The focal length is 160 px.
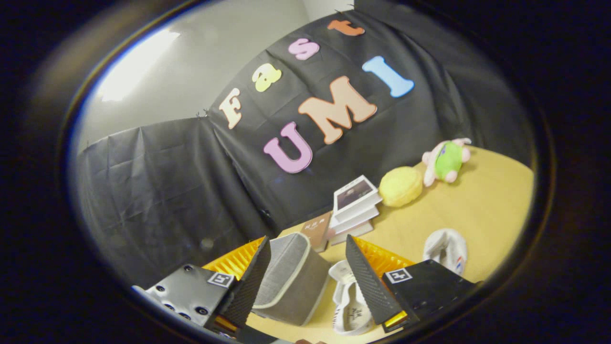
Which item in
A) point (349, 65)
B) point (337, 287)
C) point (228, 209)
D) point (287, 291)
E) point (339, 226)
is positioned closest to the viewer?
point (287, 291)

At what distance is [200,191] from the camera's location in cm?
86.0

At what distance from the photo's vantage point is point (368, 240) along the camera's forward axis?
1.383 feet

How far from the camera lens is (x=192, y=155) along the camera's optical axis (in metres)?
0.916

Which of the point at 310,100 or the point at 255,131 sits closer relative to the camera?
the point at 310,100

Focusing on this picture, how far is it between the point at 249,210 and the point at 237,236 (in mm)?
241

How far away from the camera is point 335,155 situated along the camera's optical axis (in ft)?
2.974

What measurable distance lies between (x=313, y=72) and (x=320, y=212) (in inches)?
41.51

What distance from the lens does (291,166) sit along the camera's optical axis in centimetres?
101.6

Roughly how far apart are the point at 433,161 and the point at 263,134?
39.27 inches

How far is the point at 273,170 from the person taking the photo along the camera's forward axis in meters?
1.071

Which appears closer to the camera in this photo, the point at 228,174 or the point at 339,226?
the point at 339,226

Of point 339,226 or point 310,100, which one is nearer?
point 339,226

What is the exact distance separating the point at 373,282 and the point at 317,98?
0.953 metres

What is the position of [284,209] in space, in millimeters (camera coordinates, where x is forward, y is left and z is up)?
(1132, 180, -262)

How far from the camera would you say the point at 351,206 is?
48.6 cm

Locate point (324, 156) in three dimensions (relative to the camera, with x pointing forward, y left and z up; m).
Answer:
(0.929, -0.092, 0.147)

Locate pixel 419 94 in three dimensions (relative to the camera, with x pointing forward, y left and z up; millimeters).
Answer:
(569, -607, 526)

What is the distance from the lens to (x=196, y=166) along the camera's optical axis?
91.5 cm

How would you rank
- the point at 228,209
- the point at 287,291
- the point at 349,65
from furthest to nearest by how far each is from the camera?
the point at 228,209, the point at 349,65, the point at 287,291

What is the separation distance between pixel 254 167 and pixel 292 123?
0.469 meters

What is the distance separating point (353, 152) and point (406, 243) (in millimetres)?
663

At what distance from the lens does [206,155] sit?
102.4 cm
